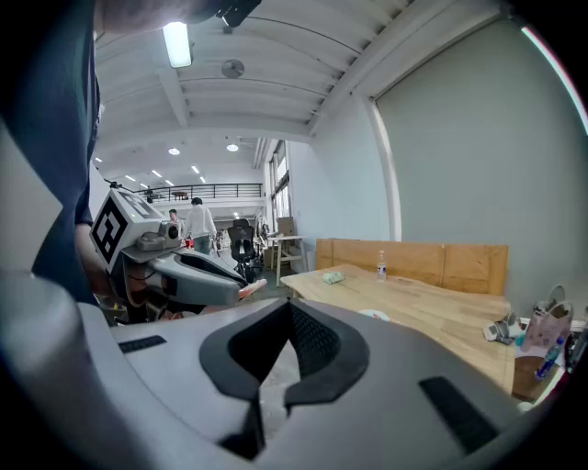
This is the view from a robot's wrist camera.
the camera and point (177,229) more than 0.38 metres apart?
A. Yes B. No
B
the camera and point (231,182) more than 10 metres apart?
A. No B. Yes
A
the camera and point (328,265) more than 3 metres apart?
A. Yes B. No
B
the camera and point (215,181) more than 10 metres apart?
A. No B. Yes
A
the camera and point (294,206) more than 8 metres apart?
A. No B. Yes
A
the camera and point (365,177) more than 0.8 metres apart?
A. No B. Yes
B
